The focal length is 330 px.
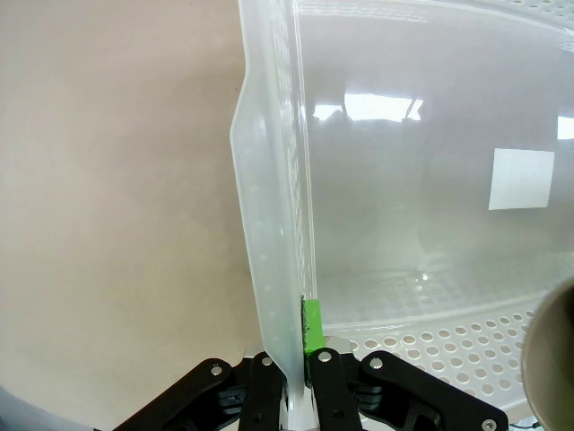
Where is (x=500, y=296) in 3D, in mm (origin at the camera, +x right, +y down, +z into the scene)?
(146, 52, 183)

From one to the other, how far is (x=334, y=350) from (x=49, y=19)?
23.0 cm

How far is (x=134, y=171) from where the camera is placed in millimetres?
163

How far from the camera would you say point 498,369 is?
149 millimetres

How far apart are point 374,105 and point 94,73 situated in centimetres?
14.9

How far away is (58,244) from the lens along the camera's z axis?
0.183m

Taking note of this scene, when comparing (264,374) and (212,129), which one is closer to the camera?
(264,374)

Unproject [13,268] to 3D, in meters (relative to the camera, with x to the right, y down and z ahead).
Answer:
(-0.221, 0.039, 0.194)

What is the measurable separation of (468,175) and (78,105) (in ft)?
0.721

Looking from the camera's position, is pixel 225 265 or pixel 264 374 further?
pixel 225 265

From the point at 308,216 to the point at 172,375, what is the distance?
162 mm

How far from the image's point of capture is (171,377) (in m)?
0.217

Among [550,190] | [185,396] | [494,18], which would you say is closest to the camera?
[185,396]

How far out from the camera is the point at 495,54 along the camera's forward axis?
5.11 inches

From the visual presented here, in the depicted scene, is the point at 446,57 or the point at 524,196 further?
the point at 524,196

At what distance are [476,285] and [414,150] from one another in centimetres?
9.9

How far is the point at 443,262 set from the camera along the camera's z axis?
0.567ft

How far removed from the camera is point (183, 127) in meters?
0.154

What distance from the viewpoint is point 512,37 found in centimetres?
12.5

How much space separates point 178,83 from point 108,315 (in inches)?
6.42

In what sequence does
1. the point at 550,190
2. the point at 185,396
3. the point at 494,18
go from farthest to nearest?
the point at 550,190, the point at 494,18, the point at 185,396

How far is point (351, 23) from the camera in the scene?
0.130 meters

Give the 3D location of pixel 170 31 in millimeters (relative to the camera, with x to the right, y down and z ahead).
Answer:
(-58, -94, 136)
